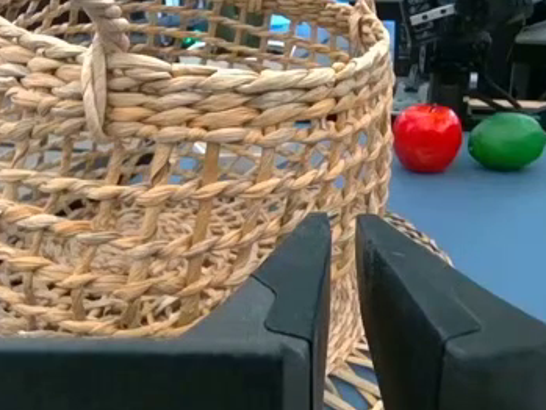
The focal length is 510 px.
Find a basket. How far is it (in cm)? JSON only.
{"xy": [47, 100], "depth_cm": 15.9}
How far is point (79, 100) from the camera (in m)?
0.159
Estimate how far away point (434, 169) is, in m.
0.593
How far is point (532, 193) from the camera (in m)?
0.546
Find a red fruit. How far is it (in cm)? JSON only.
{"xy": [426, 125], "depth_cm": 57.5}
